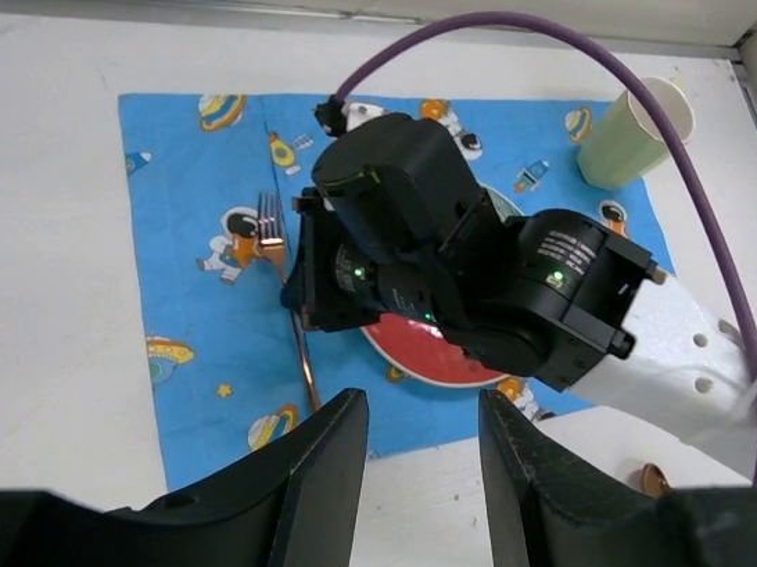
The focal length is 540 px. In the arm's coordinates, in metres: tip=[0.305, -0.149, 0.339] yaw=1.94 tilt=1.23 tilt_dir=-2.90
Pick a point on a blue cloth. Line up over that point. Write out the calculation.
Blue cloth: pixel (204, 153)
Spot straight below the gripper: (306, 482)
Gap right in the picture ~ -0.112 m
Gap up in the picture ~ 0.288 m
Picture right, in the arm's axes = (cos(yaw), sin(yaw)) = (cos(1.94), sin(1.94)) = (-0.361, 0.933)
Picture up, in the arm's axes = (-sin(yaw), cos(yaw)) = (-0.933, -0.361)
Move = gap right * picture right + gap up * picture up = -0.112 * (-0.361, 0.933) + 0.288 * (-0.933, -0.361) = (-0.228, -0.208) m
New position = tip + move = (0.305, -0.149) + (-0.228, -0.208) = (0.077, -0.357) m
Distance to move = sqrt((-0.228)**2 + (-0.208)**2) = 0.309 m
Lined up before the move (within 0.02 m)? 0.309 >= 0.02, so no
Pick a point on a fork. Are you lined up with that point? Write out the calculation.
Fork: pixel (272, 239)
Spot straight below the gripper: (306, 482)
Gap right in the picture ~ -0.045 m
Gap up in the picture ~ 0.210 m
Picture right, in the arm's axes = (cos(yaw), sin(yaw)) = (cos(1.94), sin(1.94)) = (-0.361, 0.933)
Picture up, in the arm's axes = (-sin(yaw), cos(yaw)) = (-0.933, -0.361)
Move = gap right * picture right + gap up * picture up = -0.045 * (-0.361, 0.933) + 0.210 * (-0.933, -0.361) = (-0.180, -0.118) m
New position = tip + move = (0.305, -0.149) + (-0.180, -0.118) = (0.125, -0.267) m
Distance to move = sqrt((-0.180)**2 + (-0.118)**2) = 0.215 m
Lined up (within 0.02 m)? 0.215 >= 0.02, so no
